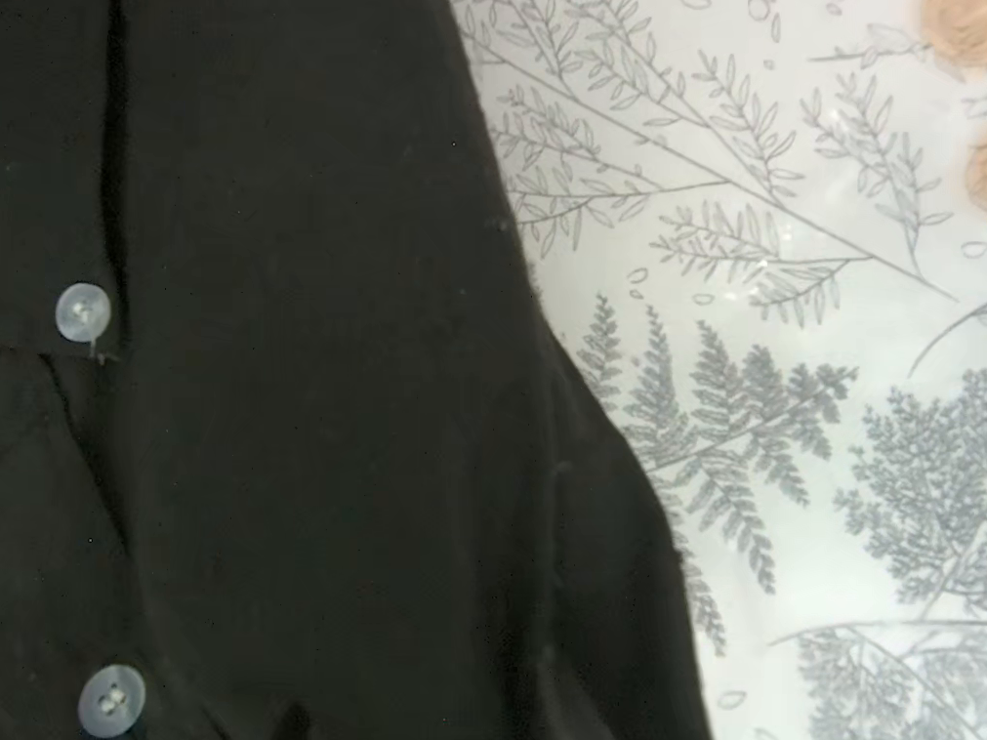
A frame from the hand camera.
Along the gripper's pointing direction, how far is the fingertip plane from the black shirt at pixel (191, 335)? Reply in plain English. 5.4 centimetres along the approach axis.
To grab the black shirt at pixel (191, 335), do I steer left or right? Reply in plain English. Left!
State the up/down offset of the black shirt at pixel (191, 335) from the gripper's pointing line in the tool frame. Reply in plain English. 2.5 centimetres up in the wrist view.
